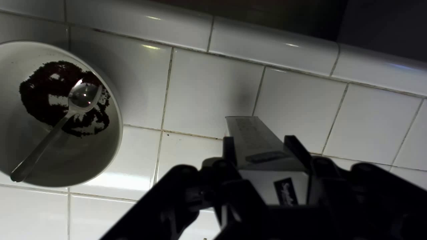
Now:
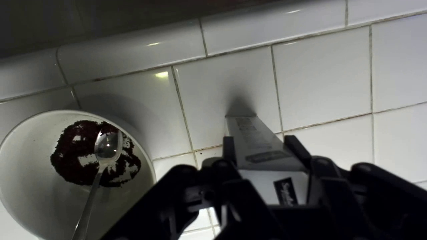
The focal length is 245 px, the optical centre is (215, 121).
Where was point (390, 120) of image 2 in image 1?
hidden
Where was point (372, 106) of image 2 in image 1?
[324, 149]
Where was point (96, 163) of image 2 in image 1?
[65, 107]
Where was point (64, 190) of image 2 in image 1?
[23, 119]
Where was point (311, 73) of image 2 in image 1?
[287, 103]
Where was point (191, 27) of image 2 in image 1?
[204, 20]
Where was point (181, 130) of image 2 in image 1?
[158, 108]
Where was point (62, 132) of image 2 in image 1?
[43, 65]
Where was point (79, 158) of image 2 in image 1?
[49, 95]
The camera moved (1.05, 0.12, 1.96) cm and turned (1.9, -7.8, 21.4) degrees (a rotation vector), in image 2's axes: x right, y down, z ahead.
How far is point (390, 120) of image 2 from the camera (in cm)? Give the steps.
Same point in image 1: hidden, so can't triangulate
Depth ≈ 29.6 cm
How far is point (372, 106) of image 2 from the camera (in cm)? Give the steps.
Same point in image 1: (324, 149)
Lens distortion: small
Corrected for the turn = (324, 149) rotated by (-1.9, 7.8, -21.4) degrees = (371, 108)
Disparity in y = 108 − 106 = 2 px, too small to triangulate
Depth ≈ 29.0 cm
